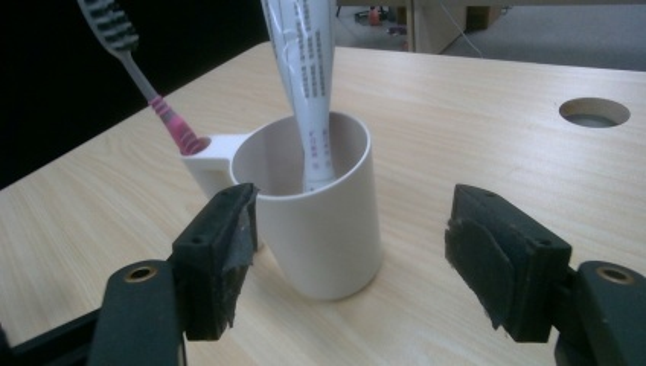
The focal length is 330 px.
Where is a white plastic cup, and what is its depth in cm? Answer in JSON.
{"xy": [319, 224], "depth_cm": 16.3}
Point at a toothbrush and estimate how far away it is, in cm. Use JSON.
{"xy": [105, 19], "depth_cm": 15.3}
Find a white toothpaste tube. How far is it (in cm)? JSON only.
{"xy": [299, 19], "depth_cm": 15.2}
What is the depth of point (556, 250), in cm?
6.4
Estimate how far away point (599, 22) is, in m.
1.693
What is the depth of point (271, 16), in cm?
15.7
